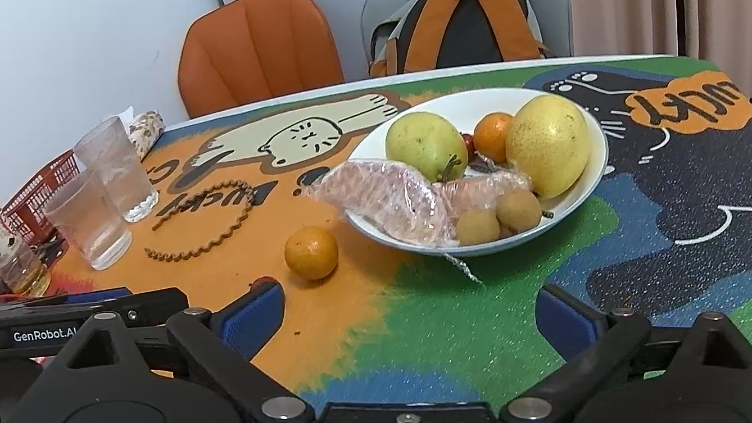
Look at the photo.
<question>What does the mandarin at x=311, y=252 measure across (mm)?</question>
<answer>40 mm.</answer>
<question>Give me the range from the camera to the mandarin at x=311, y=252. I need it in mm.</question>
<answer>284 mm.</answer>
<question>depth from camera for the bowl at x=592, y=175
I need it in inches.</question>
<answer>10.2 in.</answer>
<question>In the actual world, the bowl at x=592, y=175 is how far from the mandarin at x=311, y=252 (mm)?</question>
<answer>198 mm.</answer>
